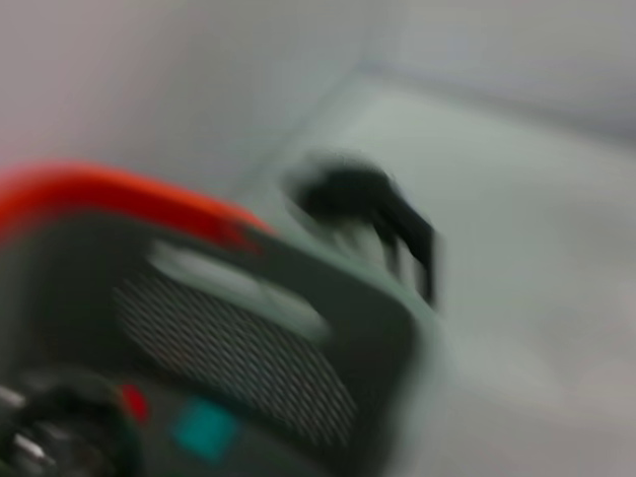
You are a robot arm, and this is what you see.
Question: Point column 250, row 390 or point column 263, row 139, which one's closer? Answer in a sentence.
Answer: For point column 263, row 139 versus point column 250, row 390, closer to the camera is point column 250, row 390.

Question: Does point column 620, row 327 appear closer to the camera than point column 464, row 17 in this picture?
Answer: yes

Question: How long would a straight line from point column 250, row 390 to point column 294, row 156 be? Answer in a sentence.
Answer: A string stretched from point column 250, row 390 to point column 294, row 156 would measure 38.2 cm.

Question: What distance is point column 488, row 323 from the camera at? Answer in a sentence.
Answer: From where the picture was taken, point column 488, row 323 is about 56.0 cm away.

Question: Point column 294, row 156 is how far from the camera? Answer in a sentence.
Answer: The photo places point column 294, row 156 at a depth of 74.6 cm.

